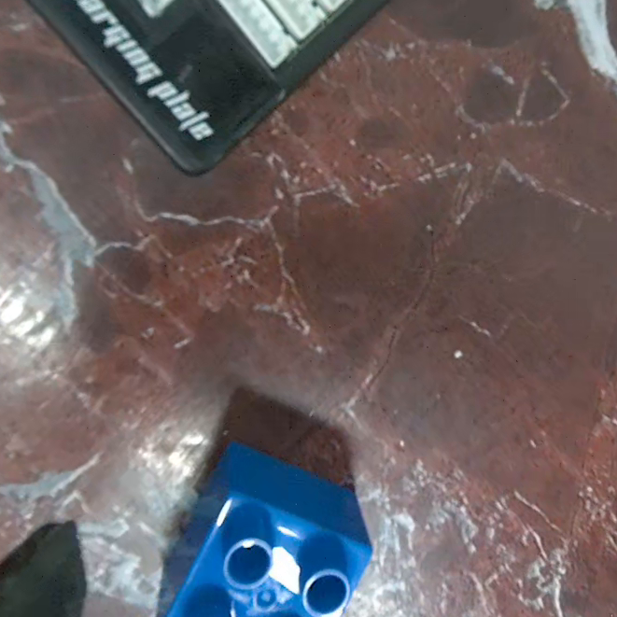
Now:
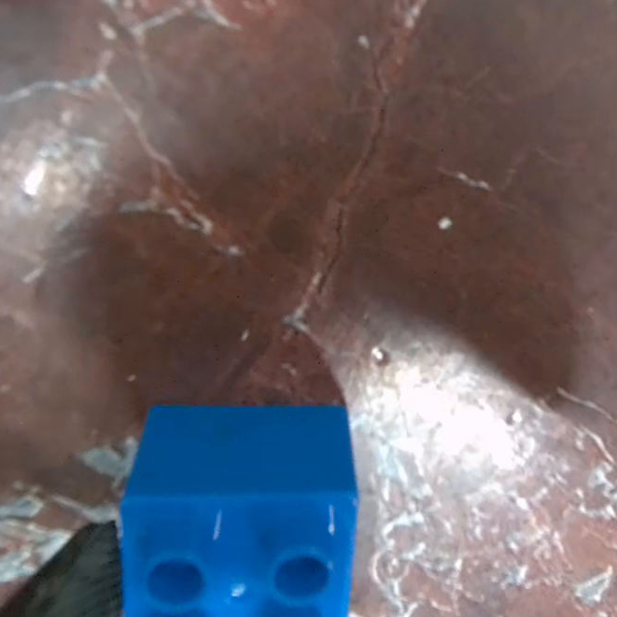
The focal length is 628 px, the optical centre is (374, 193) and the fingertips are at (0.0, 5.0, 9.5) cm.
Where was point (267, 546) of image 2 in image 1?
[323, 563]
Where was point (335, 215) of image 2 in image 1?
[389, 336]
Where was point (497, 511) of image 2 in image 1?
[459, 590]
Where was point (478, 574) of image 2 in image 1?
out of view
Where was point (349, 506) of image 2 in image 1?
[363, 556]
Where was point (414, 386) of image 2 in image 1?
[418, 473]
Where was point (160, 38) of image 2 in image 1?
[308, 204]
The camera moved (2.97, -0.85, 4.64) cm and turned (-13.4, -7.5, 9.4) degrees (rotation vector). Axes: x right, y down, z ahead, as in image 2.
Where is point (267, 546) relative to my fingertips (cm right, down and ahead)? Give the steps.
Same point in image 1: (323, 563)
Lens distortion: small
Without the rotation = (323, 563) rotated by (13.4, 7.5, -9.4) degrees = (450, 384)
Shift in x = 450 − 267 = 183 px
Pixels from centre = 450 − 374 = 76 px
Depth = (focal length × move right − pixels from centre × move ahead) ÷ shift = (628 × 2.97 − 76 × 4.64) ÷ 183 = (1865.16 − 352.64) ÷ 183 = 1512.52 ÷ 183 = 8.3 cm
Right of the camera ≈ -1.4 cm
Down from the camera ≈ 4.4 cm
From the fingertips = (right, down, depth) − fingertips = (-1.4, 4.4, 8.3) − (0.0, 5.0, 9.5) = (-1.4, -0.6, -1.2) cm
Would closing now pinch that exact spot? maybe
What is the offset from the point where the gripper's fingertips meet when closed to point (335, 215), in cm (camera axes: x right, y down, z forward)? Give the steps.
Same point in image 1: (389, 336)
Lens distortion: small
Without the rotation = (389, 336) rotated by (13.4, 7.5, -9.4) degrees = (482, 177)
Shift in x = 482 − 335 = 147 px
Pixels from centre = 482 − 374 = 108 px
Depth = (focal length × move right − pixels from centre × move ahead) ÷ shift = (628 × 2.97 − 108 × 4.64) ÷ 147 = (1865.16 − 501.12) ÷ 147 = 1364.04 ÷ 147 = 9.3 cm
Right of the camera = (x − centre x) × depth ÷ focal length = (335 − 374) × 9.3 ÷ 628 = -0.6 cm
Down from the camera = (y − centre y) × depth ÷ focal length = (215 − 193) × 9.3 ÷ 628 = 0.3 cm
From the fingertips = (right, down, depth) − fingertips = (-0.6, 0.3, 9.3) − (0.0, 5.0, 9.5) = (-0.6, -4.7, -0.2) cm
Would closing now pinch that exact spot? no
